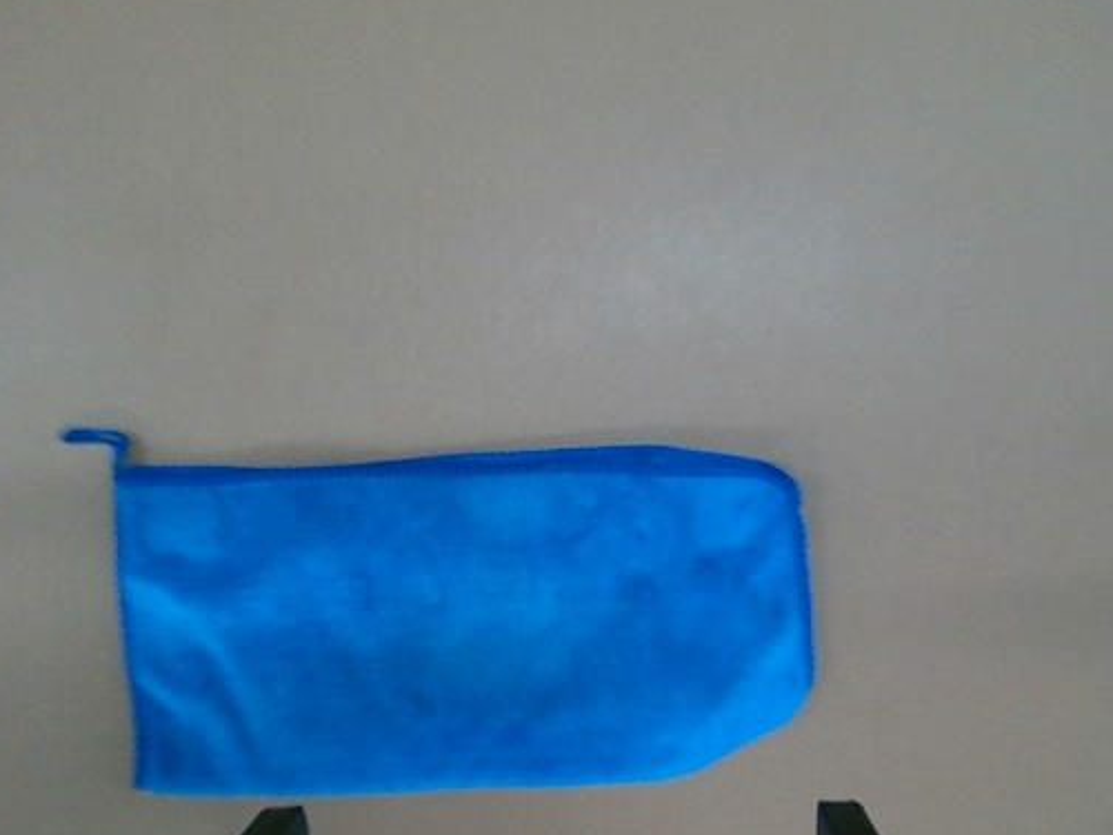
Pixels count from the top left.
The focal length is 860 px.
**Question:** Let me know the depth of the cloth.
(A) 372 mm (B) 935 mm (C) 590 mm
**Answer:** (A)

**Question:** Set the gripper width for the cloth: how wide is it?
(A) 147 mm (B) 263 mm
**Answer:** (A)

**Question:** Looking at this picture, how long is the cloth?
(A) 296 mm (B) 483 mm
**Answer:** (A)

